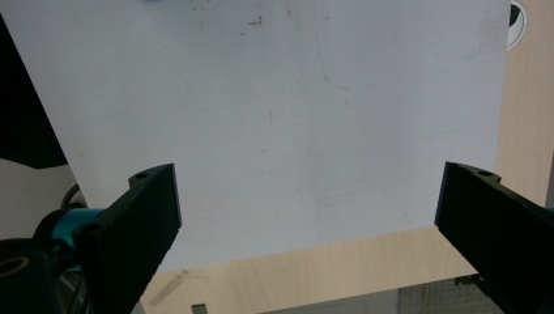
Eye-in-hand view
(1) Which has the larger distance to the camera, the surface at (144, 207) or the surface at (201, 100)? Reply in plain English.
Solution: That's the surface at (201, 100).
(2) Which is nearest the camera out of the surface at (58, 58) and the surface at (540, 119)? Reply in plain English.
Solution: That's the surface at (58, 58).
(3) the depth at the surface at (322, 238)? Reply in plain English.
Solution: Close to 375 millimetres.
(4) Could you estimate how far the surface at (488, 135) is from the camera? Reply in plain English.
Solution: I'd estimate 345 millimetres.
